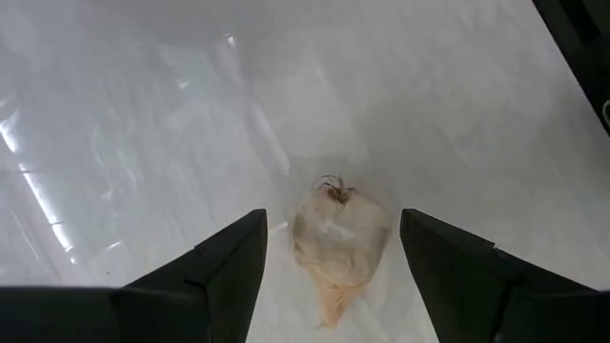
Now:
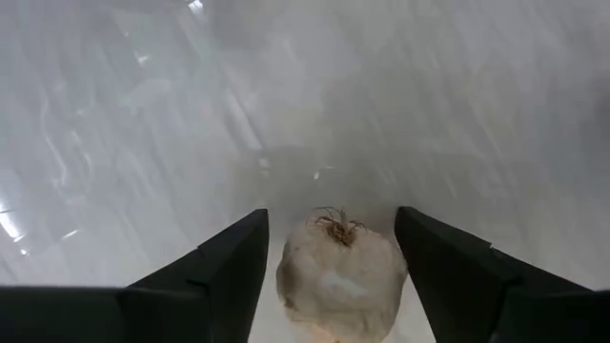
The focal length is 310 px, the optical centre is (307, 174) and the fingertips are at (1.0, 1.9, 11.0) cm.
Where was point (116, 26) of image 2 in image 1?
[163, 59]
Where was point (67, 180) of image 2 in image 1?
[113, 195]
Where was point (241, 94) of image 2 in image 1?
[270, 115]
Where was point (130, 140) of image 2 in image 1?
[171, 155]
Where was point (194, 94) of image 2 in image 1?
[227, 115]
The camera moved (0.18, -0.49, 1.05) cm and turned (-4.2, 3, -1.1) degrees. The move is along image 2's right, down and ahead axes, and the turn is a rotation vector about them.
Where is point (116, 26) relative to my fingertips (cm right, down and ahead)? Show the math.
Same point in image 1: (163, 59)
Lens distortion: small
With the camera's turn undone = (163, 59) rotated by (4.2, -3, 1.1) degrees = (140, 26)
Shift in x = 140 - 116 = 24 px
Pixels from centre = 140 - 307 = -167 px
Depth = (focal length * move right - pixels from centre * move ahead) / shift = (310 * 0.18 - (-167) * 1.05) / 24 = (55.8 - (-175.35)) / 24 = 231.15 / 24 = 9.6 cm
Right of the camera = (x - centre x) * depth / focal length = (116 - 307) * 9.6 / 310 = -5.9 cm
Down from the camera = (y - centre y) * depth / focal length = (26 - 174) * 9.6 / 310 = -4.6 cm
Offset = (right, down, depth) - fingertips = (-5.9, -4.6, 9.6) - (1.0, 1.9, 11.0) = (-6.9, -6.5, -1.4) cm
Between the fingers? no
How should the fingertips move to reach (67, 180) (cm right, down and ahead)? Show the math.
Same point in image 1: (113, 195)
Lens distortion: small
With the camera's turn undone = (113, 195) rotated by (4.2, -3, 1.1) degrees = (90, 169)
Shift in x = 90 - 67 = 23 px
Pixels from centre = 90 - 307 = -217 px
Depth = (focal length * move right - pixels from centre * move ahead) / shift = (310 * 0.18 - (-217) * 1.05) / 23 = (55.8 - (-227.85)) / 23 = 283.65 / 23 = 12.3 cm
Right of the camera ≈ -9.7 cm
Down from the camera ≈ 0.2 cm
Offset = (right, down, depth) - fingertips = (-9.7, 0.2, 12.3) - (1.0, 1.9, 11.0) = (-10.7, -1.7, 1.3) cm
Between the fingers? no
